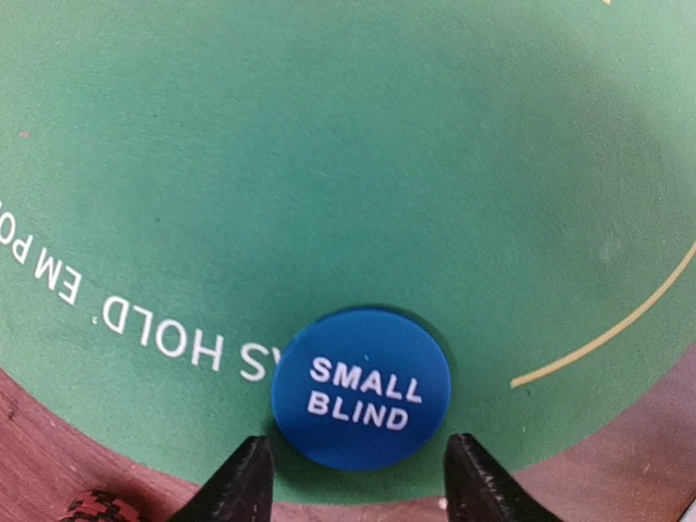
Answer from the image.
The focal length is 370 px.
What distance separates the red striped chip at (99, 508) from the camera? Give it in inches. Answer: 3.4 inches.
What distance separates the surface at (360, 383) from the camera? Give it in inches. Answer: 3.6 inches.
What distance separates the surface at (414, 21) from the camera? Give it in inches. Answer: 3.5 inches.
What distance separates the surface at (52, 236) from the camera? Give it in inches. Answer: 3.3 inches.
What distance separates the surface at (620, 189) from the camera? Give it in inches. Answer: 3.9 inches.
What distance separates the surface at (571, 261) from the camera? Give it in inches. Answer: 3.9 inches.
